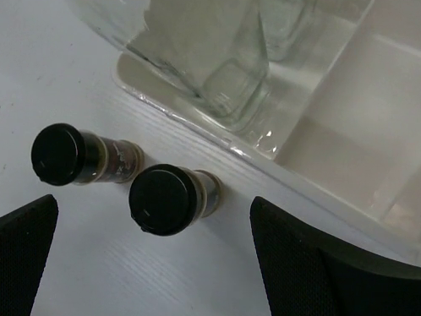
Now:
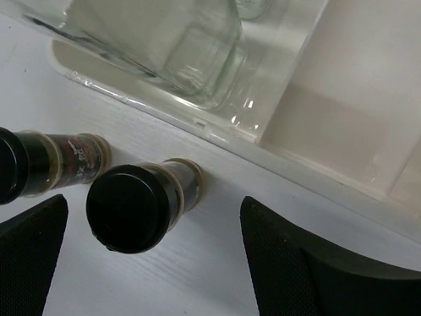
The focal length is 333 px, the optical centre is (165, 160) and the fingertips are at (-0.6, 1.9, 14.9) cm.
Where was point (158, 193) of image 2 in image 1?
[189, 188]
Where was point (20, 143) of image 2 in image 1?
[82, 138]
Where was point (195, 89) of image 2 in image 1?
[226, 112]
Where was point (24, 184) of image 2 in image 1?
[79, 172]
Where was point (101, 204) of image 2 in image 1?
[142, 192]
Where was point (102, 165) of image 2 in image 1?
[136, 168]
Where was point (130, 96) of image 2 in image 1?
[174, 112]
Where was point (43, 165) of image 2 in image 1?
[94, 159]
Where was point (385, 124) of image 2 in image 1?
[383, 161]
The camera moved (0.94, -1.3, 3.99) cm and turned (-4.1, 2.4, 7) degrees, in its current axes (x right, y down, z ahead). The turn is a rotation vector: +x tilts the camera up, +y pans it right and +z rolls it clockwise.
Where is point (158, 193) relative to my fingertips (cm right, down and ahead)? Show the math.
Same point in image 1: (189, 188)
Lens distortion: small
Corrected for the turn = (189, 188) rotated by (4.1, -2.4, -7) degrees = (177, 162)
Disparity in y = 162 - 193 = -31 px
Pixels from centre = 162 - 160 = 2 px
Depth = (focal length × move down - pixels from centre × move ahead) / disparity = (333 × (-1.3) - 2 × 3.99) / (-31) = (-432.9 - 7.98) / (-31) = -440.88 / (-31) = 14.2 cm
Right of the camera = (x - centre x) × depth / focal length = (158 - 165) × 14.2 / 333 = -0.3 cm
Down from the camera = (y - centre y) × depth / focal length = (193 - 160) × 14.2 / 333 = 1.4 cm
Offset = (right, down, depth) - fingertips = (-0.3, 1.4, 14.2) - (-0.6, 1.9, 14.9) = (0.3, -0.5, -0.7) cm
Between the fingers? yes
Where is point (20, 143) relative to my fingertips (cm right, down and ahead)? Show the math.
Same point in image 1: (82, 138)
Lens distortion: small
Corrected for the turn = (82, 138) rotated by (4.1, -2.4, -7) degrees = (63, 125)
Disparity in x = 63 - 20 = 43 px
Pixels from centre = 63 - 165 = -102 px
Depth = (focal length × move right - pixels from centre × move ahead) / disparity = (333 × 0.94 - (-102) × 3.99) / 43 = (313.02 - (-406.98)) / 43 = 720 / 43 = 16.7 cm
Right of the camera = (x - centre x) × depth / focal length = (20 - 165) × 16.7 / 333 = -7.3 cm
Down from the camera = (y - centre y) × depth / focal length = (143 - 160) × 16.7 / 333 = -0.9 cm
Offset = (right, down, depth) - fingertips = (-7.3, -0.9, 16.7) - (-0.6, 1.9, 14.9) = (-6.7, -2.8, 1.8) cm
Between the fingers? no
